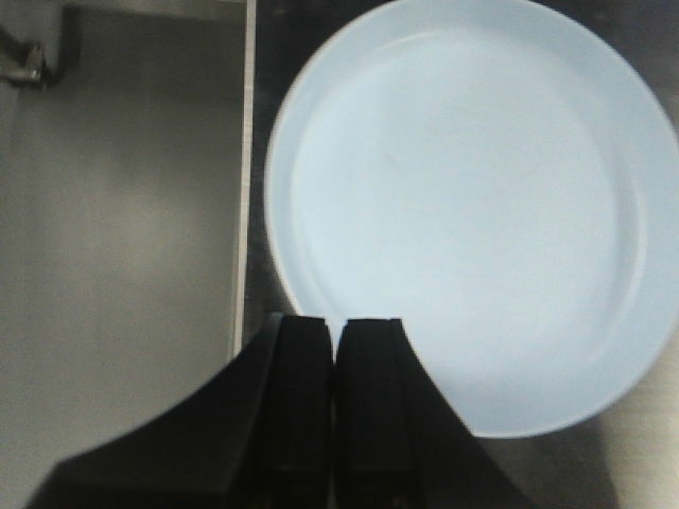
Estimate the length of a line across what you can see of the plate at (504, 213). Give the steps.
Physical span: about 18.4 cm
Edge pixels: (300, 73), (672, 329)
Span in pixels = sqrt((672 - 300)^2 + (329 - 73)^2) = 452 px
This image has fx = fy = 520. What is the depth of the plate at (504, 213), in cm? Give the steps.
Depth = focal length * physical span / span in pixels = 520 * 18.4 / 452 = 21.2 cm
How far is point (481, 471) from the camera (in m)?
0.068
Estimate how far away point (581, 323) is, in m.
0.229
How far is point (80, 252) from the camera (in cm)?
99.0
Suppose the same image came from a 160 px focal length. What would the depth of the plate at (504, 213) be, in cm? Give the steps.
Depth = focal length * physical span / span in pixels = 160 * 18.4 / 452 = 6.5 cm
